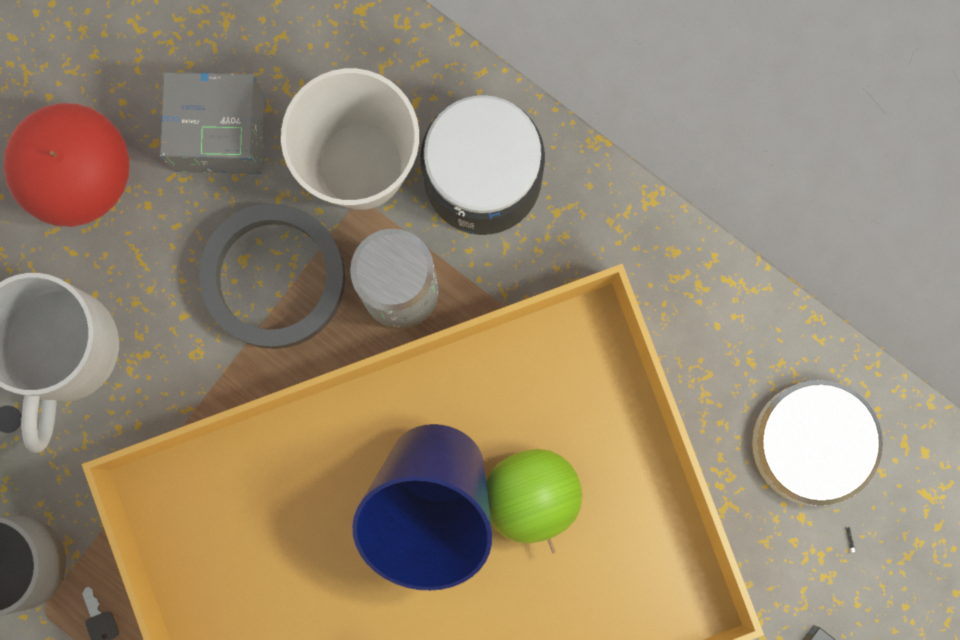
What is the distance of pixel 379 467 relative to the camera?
143.6 cm

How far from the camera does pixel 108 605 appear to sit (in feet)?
4.692

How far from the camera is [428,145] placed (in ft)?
4.439

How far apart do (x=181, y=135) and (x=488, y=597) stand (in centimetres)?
37.7

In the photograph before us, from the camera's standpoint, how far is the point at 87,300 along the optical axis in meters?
1.373

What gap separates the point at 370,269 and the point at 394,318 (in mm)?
59

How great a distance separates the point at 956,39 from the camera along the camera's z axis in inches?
82.90

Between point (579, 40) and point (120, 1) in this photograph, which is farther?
point (579, 40)

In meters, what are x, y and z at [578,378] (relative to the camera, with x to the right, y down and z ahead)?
(0.068, 0.041, 1.441)

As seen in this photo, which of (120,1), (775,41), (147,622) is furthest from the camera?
(775,41)

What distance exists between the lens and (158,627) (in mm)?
1399

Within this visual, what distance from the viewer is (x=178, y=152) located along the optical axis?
54.75 inches

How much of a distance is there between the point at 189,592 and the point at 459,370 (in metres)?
0.240

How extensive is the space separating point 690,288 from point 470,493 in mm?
238

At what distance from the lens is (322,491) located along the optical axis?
143.4 cm

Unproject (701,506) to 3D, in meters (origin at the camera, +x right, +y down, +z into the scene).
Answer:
(0.150, 0.126, 1.403)

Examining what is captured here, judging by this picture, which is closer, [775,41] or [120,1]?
[120,1]
